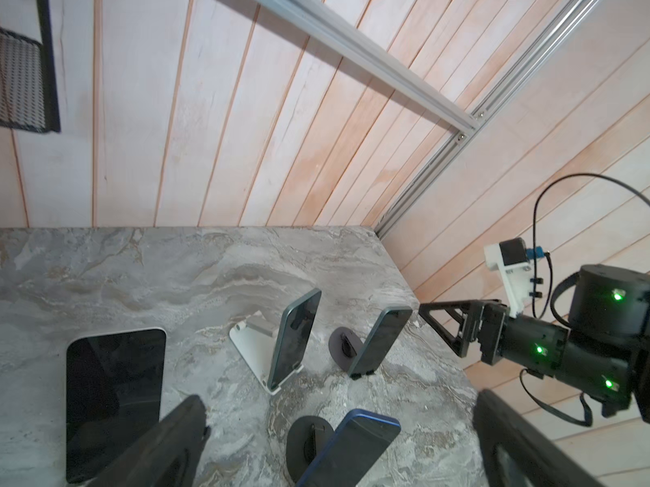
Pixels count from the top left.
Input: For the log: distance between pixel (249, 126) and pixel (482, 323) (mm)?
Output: 420
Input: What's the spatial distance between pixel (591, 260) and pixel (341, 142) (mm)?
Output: 572
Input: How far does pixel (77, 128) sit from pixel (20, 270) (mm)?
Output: 179
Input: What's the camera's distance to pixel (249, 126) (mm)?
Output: 437
